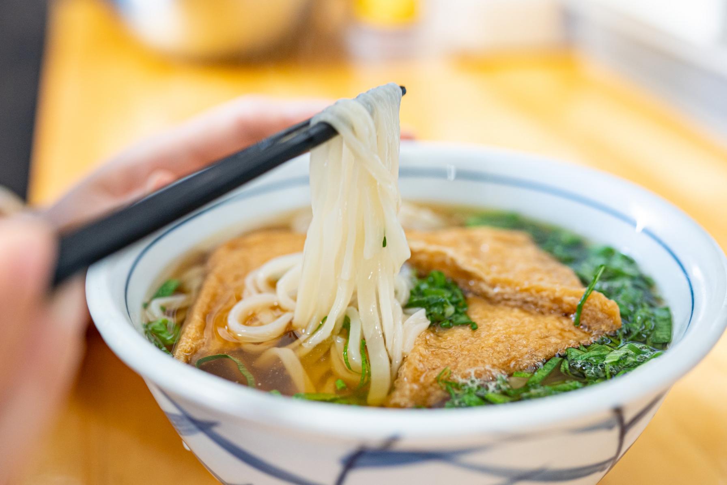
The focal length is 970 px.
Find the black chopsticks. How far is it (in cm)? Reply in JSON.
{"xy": [184, 196], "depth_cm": 26.3}
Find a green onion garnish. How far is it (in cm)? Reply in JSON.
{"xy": [587, 294], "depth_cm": 33.8}
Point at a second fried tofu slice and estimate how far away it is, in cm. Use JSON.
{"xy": [482, 349], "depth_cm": 32.3}
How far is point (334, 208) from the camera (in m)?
0.332
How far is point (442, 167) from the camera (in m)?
0.414
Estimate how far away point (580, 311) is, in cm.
34.0
